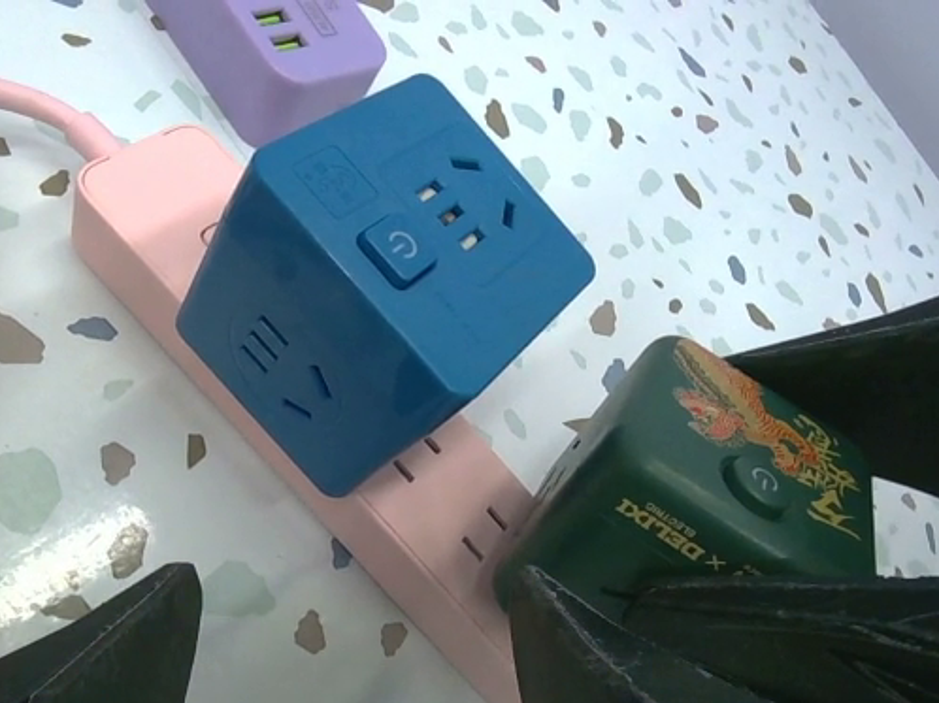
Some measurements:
From the camera's view, does putting your hand on the left side of the plug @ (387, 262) and pushing move the plug toward the green cube socket? yes
Seen from the camera, does reaching the plug from its right put the hand between the green cube socket and the plug? yes
If this photo were turned upside down, which would then appear higher in it: the plug or the pink power strip? the pink power strip
